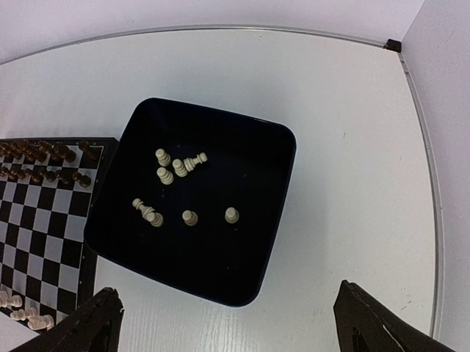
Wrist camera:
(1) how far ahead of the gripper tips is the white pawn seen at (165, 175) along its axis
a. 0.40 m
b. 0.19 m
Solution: b
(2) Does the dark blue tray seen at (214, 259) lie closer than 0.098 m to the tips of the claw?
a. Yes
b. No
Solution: b
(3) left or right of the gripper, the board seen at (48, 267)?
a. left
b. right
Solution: a
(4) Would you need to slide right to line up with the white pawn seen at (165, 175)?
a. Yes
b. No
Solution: b
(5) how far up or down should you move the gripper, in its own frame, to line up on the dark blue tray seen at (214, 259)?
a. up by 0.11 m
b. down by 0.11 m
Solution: b
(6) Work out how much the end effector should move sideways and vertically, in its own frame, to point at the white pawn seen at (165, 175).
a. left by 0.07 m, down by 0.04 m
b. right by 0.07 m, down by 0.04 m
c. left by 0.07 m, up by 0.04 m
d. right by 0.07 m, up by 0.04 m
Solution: a
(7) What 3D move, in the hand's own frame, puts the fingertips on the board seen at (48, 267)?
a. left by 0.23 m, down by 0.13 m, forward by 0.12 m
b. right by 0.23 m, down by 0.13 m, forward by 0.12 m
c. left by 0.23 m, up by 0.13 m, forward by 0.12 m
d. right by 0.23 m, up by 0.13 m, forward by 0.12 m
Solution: a
